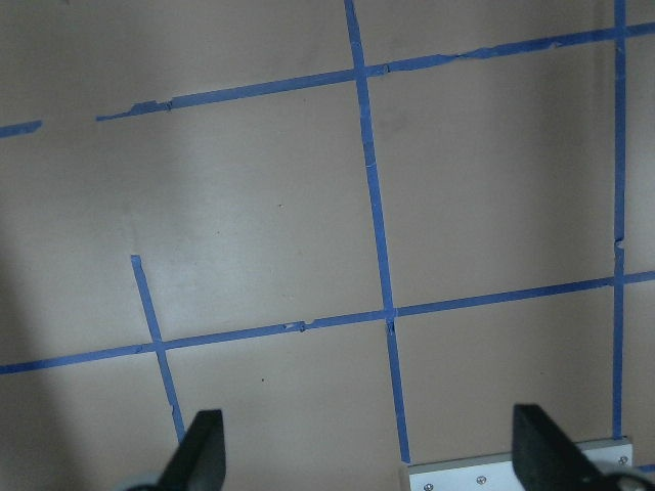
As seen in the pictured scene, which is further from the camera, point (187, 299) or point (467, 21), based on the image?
point (187, 299)

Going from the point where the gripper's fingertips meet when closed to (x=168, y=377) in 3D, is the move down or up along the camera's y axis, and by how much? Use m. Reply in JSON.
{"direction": "down", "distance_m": 0.085}

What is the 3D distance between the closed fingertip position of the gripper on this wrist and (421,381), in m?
0.377

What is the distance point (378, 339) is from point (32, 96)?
1.341 ft

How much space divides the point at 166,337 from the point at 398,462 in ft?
0.971

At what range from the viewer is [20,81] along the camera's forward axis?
43.5 centimetres

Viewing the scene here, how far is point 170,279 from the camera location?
1.591ft

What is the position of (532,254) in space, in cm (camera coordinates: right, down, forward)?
(20.5, 0.9, 48.0)

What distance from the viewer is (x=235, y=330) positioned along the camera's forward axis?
0.500 metres

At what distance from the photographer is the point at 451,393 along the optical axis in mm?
520

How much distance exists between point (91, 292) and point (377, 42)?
0.373m

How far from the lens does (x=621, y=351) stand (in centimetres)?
50.8

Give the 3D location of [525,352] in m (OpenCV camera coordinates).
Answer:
(0.209, 0.114, 0.508)

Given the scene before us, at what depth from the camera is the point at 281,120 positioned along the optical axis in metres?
0.445

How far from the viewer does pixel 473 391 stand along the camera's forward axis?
1.705 feet

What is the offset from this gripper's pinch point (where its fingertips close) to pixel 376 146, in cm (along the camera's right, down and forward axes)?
(3.2, -15.2, 29.2)

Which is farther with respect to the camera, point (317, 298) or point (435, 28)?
point (317, 298)

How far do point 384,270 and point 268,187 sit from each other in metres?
0.142

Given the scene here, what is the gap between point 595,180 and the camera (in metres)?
0.461

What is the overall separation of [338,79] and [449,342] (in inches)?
11.40

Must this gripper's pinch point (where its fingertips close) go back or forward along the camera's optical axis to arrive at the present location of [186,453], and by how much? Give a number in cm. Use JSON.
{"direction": "back", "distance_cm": 4.2}

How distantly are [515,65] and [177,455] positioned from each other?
1.427 ft

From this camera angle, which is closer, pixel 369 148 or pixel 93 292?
pixel 369 148

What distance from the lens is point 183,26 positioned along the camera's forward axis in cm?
42.4

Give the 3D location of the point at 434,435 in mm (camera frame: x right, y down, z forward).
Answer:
(117, 213, 534)
